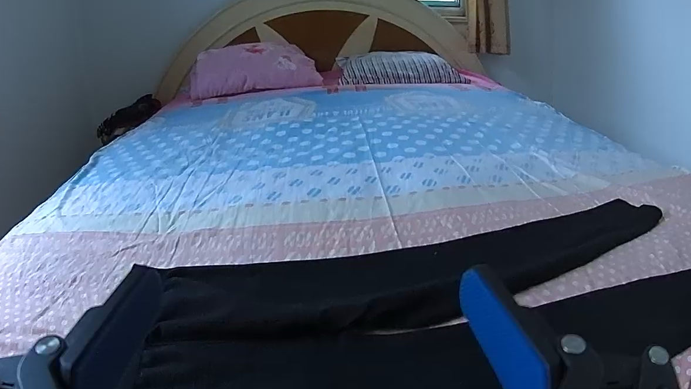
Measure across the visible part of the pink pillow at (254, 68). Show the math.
Actual size ≈ 59.8 cm
Edges: (188, 76), (314, 61)
Size in the image = sqrt((314 - 188)^2 + (76 - 61)^2) = 127 px
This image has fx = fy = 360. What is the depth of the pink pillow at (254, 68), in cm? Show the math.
Distance from the camera = focal length * actual size / size in the image = 360 * 59.8 / 127 = 169.5 cm
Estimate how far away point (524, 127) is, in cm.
94.9
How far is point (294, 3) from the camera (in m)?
1.818
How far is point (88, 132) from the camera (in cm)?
197.2
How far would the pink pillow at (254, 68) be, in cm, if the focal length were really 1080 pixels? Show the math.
Distance from the camera = focal length * actual size / size in the image = 1080 * 59.8 / 127 = 508.5 cm
